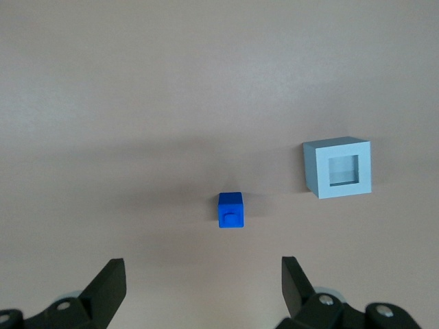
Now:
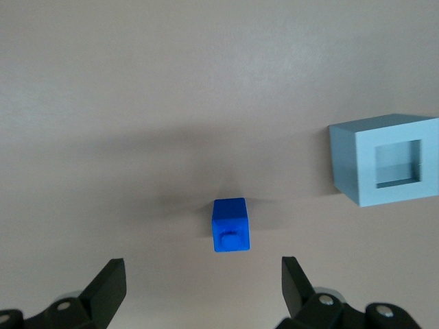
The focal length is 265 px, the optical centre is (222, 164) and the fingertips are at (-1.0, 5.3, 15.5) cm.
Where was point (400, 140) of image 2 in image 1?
[345, 155]
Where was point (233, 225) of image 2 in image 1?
[233, 208]
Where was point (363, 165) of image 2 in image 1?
[320, 170]
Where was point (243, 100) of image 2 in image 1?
[243, 122]
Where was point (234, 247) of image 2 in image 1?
[233, 224]
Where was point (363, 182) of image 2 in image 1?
[320, 182]
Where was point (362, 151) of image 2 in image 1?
[320, 161]
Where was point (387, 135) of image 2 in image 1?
[336, 151]
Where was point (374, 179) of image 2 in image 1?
[328, 181]
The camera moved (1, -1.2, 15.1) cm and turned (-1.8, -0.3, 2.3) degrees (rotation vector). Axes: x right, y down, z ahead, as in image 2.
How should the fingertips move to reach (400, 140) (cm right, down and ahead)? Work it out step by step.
Match in image 1: (345, 155)
Lens distortion: small
Without the rotation = (345, 155) rotated by (1.8, 0.3, -2.3) degrees = (346, 142)
Parallax in x = 346 - 400 = -54 px
Pixels from centre = 346 - 222 = 124 px
Depth = (focal length · move right - pixels from centre · move ahead) / parallax = (265 · 1 - 124 · 15.1) / (-54) = (265 - 1872.4) / (-54) = -1607.4 / (-54) = 29.8 cm
Right of the camera ≈ 20.2 cm
Down from the camera ≈ -2.7 cm
From the fingertips = (right, down, depth) - fingertips = (20.2, -2.7, 29.8) - (-1.0, 5.3, 15.5) = (21.2, -8.0, 14.3) cm
Between the fingers? no
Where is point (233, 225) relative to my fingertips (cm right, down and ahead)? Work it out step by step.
Match in image 1: (233, 208)
Lens distortion: small
Without the rotation = (233, 208) rotated by (1.8, 0.3, -2.3) degrees = (236, 199)
Parallax in y = 199 - 225 = -26 px
Pixels from centre = 199 - 164 = 35 px
Depth = (focal length · move down - pixels from centre · move ahead) / parallax = (265 · (-1.2) - 35 · 15.1) / (-26) = (-318 - 528.5) / (-26) = -846.5 / (-26) = 32.6 cm
Right of the camera = (x - centre x) · depth / focal length = (233 - 222) · 32.6 / 265 = 1.4 cm
Down from the camera = (y - centre y) · depth / focal length = (225 - 164) · 32.6 / 265 = 7.5 cm
From the fingertips = (right, down, depth) - fingertips = (1.4, 7.5, 32.6) - (-1.0, 5.3, 15.5) = (2.4, 2.2, 17.1) cm
Between the fingers? no
